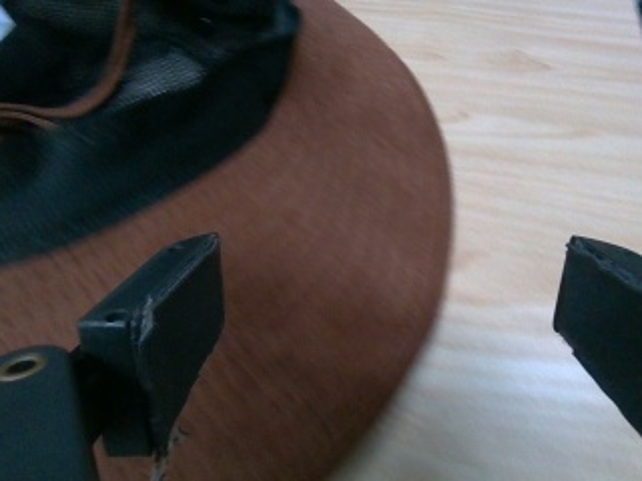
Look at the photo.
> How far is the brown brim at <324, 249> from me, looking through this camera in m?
0.17 m.
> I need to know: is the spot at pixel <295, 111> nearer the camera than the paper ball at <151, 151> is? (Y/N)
I don't see any paper ball in this image.
